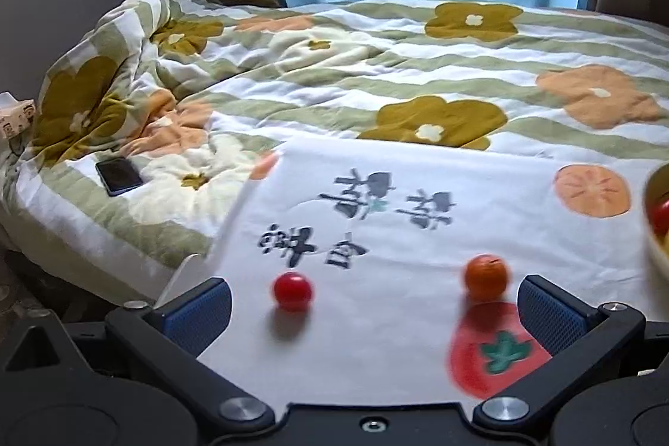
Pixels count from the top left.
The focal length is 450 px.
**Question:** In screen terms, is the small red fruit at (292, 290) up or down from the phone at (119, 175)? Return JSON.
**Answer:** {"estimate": "down"}

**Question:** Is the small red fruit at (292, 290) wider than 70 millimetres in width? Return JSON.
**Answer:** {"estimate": false}

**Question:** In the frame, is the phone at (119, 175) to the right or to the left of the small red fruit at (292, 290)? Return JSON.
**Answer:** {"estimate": "left"}

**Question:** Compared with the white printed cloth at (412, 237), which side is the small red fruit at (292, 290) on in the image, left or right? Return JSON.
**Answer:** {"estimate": "left"}

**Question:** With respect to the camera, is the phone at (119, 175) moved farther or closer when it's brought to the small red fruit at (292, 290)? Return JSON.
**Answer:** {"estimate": "closer"}

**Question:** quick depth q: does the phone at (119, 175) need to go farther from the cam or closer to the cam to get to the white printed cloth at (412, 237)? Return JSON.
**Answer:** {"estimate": "closer"}

